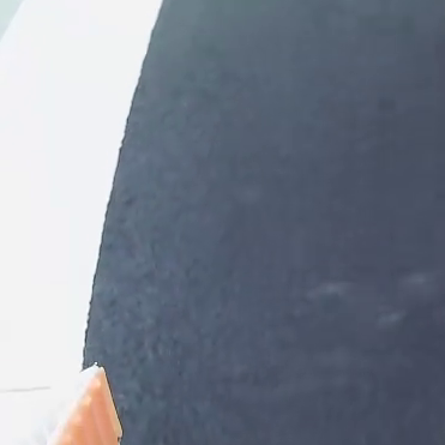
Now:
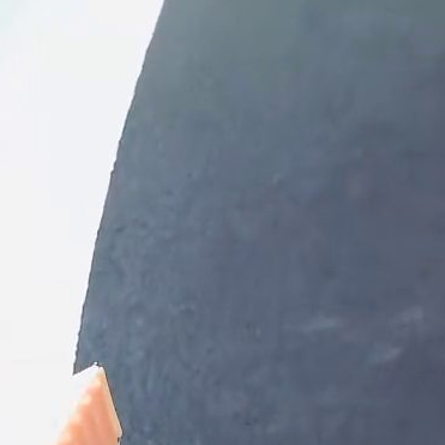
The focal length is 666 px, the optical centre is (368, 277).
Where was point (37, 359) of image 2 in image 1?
[47, 329]
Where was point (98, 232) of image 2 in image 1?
[108, 205]
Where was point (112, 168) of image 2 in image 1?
[120, 145]
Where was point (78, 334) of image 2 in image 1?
[90, 303]
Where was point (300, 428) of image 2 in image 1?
[306, 389]
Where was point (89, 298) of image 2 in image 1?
[100, 269]
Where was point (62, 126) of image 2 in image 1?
[71, 106]
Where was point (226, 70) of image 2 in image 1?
[231, 50]
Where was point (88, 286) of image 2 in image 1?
[98, 258]
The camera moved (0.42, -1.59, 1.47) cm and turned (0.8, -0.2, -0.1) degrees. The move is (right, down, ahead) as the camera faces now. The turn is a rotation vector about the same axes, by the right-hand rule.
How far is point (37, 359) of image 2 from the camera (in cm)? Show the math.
In image 1: (47, 329)
Lens distortion: too large to triangulate
Estimated depth ≈ 43.4 cm
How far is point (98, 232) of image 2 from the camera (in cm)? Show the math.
In image 1: (108, 205)
Lens distortion: too large to triangulate
Estimated depth ≈ 48.8 cm
